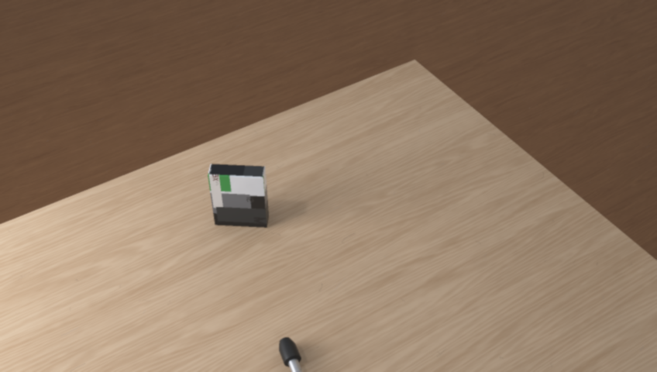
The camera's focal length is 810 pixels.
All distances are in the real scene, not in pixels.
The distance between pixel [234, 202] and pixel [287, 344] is 15.4 cm.
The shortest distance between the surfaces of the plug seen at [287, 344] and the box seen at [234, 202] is 13.3 cm.
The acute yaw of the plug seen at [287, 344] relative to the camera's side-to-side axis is 70°.
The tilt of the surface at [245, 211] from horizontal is 90°.
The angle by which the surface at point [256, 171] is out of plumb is 90°.
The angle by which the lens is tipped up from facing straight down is 45°.
